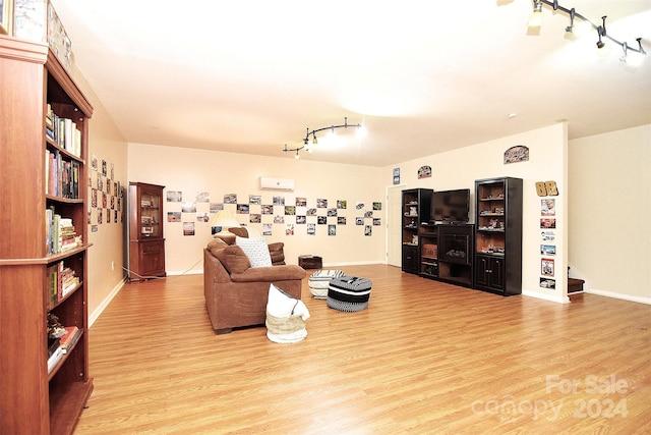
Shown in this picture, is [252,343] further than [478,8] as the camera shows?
Yes

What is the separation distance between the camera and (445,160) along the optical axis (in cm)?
673

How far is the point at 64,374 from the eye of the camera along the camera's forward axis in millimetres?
2057

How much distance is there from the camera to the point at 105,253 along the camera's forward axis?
4.39 metres

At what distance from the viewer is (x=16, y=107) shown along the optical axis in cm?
136

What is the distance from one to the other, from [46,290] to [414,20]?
9.07ft

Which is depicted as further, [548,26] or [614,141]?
[614,141]

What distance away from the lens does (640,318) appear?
3.92m

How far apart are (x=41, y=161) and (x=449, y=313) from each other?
13.8ft

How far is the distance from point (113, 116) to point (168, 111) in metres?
0.95

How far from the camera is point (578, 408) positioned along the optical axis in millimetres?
2027

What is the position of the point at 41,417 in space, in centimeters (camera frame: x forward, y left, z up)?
(141, 130, -91)

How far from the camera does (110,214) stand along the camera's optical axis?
15.4ft

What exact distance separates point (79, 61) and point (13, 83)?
6.61 feet

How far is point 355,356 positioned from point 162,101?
3734 mm

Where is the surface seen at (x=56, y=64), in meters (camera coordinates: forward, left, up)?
(1.50, 1.31, 0.74)

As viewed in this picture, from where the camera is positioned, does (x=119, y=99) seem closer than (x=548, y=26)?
No

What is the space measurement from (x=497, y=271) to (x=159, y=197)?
6412mm

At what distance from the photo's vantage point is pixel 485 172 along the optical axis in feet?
19.3

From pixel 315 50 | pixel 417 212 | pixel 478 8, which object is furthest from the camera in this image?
pixel 417 212

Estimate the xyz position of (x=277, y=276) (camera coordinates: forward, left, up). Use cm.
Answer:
(339, 53, -64)

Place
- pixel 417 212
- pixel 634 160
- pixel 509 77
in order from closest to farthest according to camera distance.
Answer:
1. pixel 509 77
2. pixel 634 160
3. pixel 417 212

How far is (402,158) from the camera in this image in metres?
7.50
